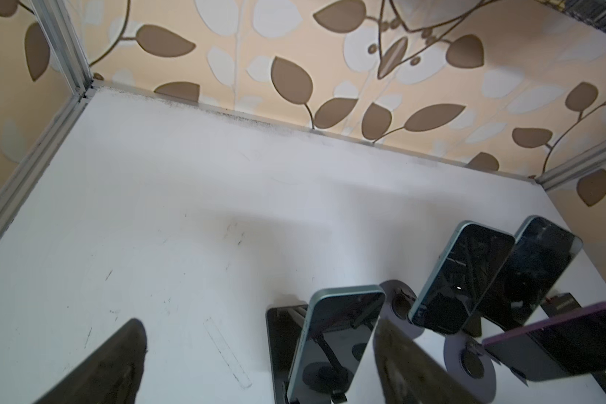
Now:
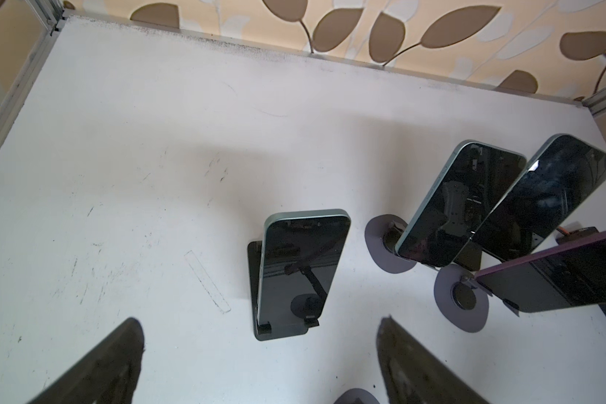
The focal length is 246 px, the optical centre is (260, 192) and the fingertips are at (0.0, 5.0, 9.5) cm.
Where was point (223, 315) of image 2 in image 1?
[244, 390]
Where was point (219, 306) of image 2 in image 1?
[239, 380]
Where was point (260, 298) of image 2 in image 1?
[294, 374]
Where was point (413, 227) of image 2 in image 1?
[425, 296]
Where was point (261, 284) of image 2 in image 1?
[298, 359]
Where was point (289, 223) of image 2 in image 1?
[332, 298]
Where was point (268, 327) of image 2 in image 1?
out of view
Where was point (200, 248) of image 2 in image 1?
[219, 316]
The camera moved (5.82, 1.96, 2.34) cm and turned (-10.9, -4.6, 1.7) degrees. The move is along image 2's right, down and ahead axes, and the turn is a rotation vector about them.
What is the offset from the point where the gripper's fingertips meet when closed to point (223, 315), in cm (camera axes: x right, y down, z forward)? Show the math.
Match in image 1: (244, 390)
Lens distortion: small
Corrected for the turn = (244, 390) rotated by (10.9, 4.6, -1.7) degrees = (269, 322)
Parallax in x = 269 - 223 = 46 px
Pixels from centre = 269 - 260 = 9 px
Depth = (focal length * move right - pixels from centre * move ahead) / parallax = (246 * 5.82 - 9 * 2.34) / 46 = (1431.72 - 21.06) / 46 = 1410.66 / 46 = 30.7 cm
Right of the camera ≈ -4.6 cm
Down from the camera ≈ 14.5 cm
Offset = (right, down, depth) - fingertips = (-4.6, 14.5, 30.7) - (0.0, 5.0, 9.5) = (-4.6, 9.5, 21.2) cm
Between the fingers? no
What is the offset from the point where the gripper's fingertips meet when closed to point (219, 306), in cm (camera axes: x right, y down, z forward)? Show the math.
Match in image 1: (239, 380)
Lens distortion: small
Corrected for the turn = (239, 380) rotated by (10.9, 4.6, -1.7) degrees = (264, 314)
Parallax in x = 264 - 219 = 45 px
Pixels from centre = 264 - 260 = 4 px
Depth = (focal length * move right - pixels from centre * move ahead) / parallax = (246 * 5.82 - 4 * 2.34) / 45 = (1431.72 - 9.36) / 45 = 1422.36 / 45 = 31.6 cm
Right of the camera ≈ -5.4 cm
Down from the camera ≈ 13.8 cm
Offset = (right, down, depth) - fingertips = (-5.4, 13.8, 31.6) - (0.0, 5.0, 9.5) = (-5.4, 8.8, 22.1) cm
Between the fingers? no
